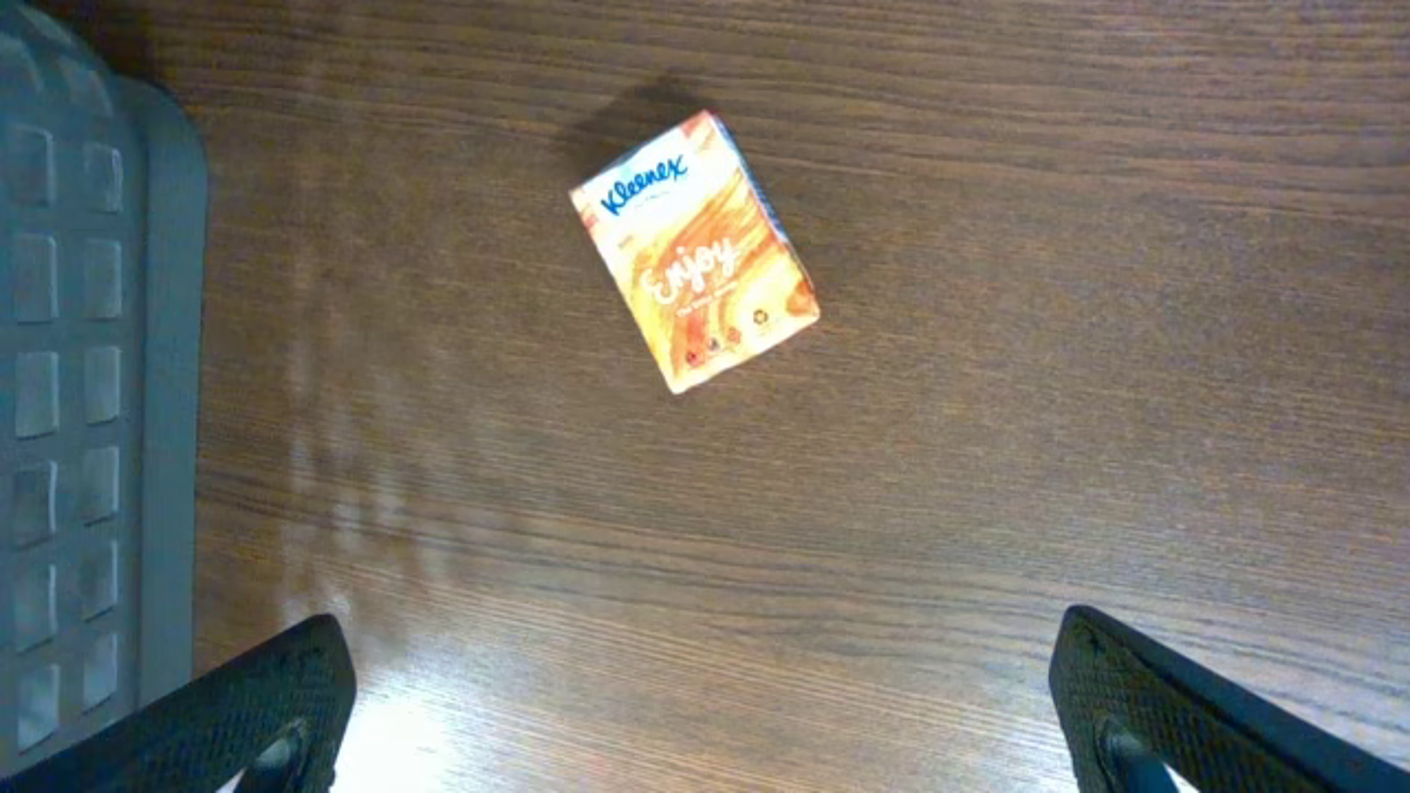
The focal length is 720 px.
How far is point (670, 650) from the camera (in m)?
0.273
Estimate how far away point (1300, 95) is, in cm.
20.9
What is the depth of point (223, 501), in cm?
30.5
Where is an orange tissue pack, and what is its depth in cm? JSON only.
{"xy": [695, 250], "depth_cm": 22.3}
